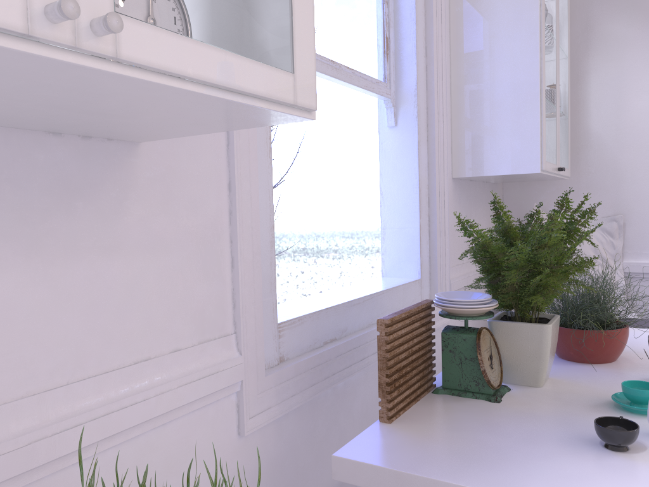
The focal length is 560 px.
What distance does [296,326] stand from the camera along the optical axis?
1563 millimetres

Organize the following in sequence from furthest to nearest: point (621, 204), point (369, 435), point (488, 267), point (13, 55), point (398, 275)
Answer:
point (621, 204) > point (398, 275) > point (488, 267) > point (369, 435) > point (13, 55)

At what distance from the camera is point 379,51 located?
2.26 m

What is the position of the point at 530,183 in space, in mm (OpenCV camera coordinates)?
(1210, -352, 3307)

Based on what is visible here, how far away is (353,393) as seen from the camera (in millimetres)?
1774

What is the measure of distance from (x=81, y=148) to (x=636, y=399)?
1.28 metres

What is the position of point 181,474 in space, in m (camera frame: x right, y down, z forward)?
(-0.29, 0.47, 1.14)

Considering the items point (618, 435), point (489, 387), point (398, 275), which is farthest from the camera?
point (398, 275)

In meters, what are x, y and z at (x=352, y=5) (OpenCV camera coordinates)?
(0.10, -0.87, 2.06)

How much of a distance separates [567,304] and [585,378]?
0.77ft

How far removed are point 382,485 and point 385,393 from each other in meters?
0.24

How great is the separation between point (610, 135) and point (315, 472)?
2509 millimetres

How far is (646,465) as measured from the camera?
3.35 feet

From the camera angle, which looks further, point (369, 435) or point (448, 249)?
point (448, 249)

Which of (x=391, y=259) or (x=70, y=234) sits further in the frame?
(x=391, y=259)

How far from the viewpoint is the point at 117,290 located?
3.30 feet

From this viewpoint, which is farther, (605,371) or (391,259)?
(391,259)

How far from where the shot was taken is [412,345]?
139 centimetres

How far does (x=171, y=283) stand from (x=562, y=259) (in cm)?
94

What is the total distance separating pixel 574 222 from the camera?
150 cm

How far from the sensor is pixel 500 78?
244cm

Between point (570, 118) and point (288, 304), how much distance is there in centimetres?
224

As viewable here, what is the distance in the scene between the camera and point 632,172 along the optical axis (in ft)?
9.95
